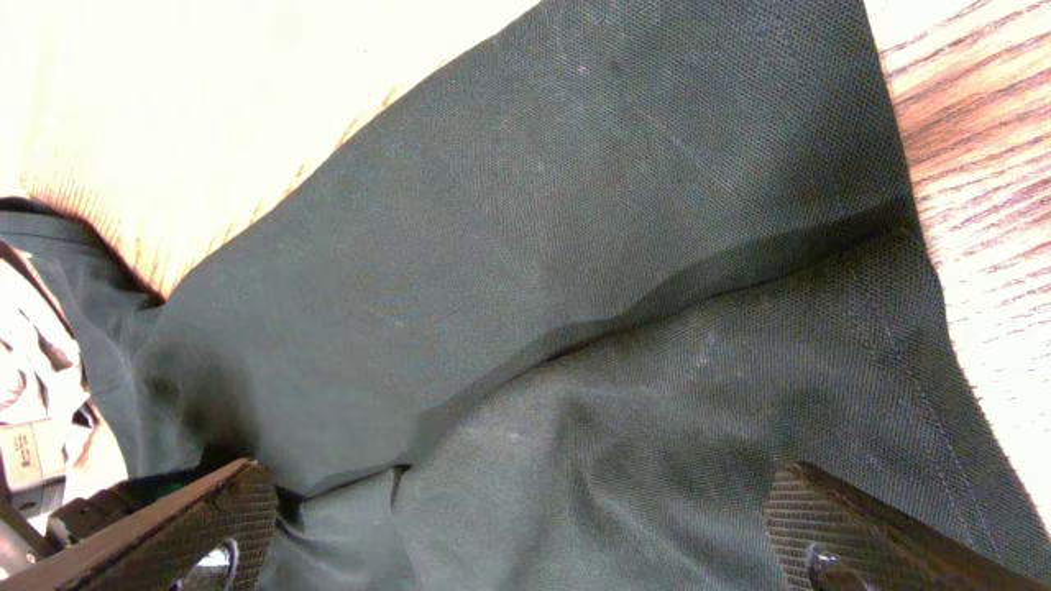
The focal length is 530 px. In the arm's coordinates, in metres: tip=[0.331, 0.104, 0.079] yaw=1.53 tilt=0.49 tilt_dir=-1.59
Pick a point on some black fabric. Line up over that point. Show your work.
Black fabric: at (578, 306)
Going straight down, the gripper lands at: (655, 299)
Error right in the picture: about -0.026 m
Error up in the picture: about -0.009 m
Picture right, in the arm's axes = (cos(yaw), sin(yaw)) = (cos(1.53), sin(1.53)) = (0.041, 0.999)
Picture up, in the arm's axes = (-sin(yaw), cos(yaw)) = (-0.999, 0.041)
Move = error right * picture right + error up * picture up = -0.026 * (0.041, 0.999) + (-0.009) * (-0.999, 0.041) = (0.008, -0.026) m
New position = tip + move = (0.331, 0.104) + (0.008, -0.026) = (0.339, 0.078) m
Distance to move = sqrt(0.008^2 + (-0.026)^2) = 0.027 m
Lined up before moving (within 0.02 m)? 0.027 >= 0.02, so no
